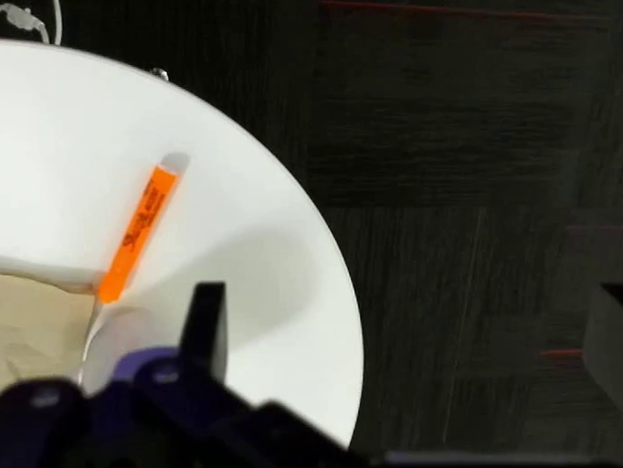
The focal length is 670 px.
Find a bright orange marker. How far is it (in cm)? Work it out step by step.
Pixel: (162, 181)
Endpoints: (104, 303), (167, 169)
Apparent size = sqrt((167 - 104)**2 + (303 - 169)**2) = 148 px
Physical size ~ 12.3 cm
Distance = focal length * physical size / apparent size = 670 * 12.3 / 148 = 55.7 cm
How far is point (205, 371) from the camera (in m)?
0.12
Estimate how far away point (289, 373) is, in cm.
61.9
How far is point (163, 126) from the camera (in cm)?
51.4
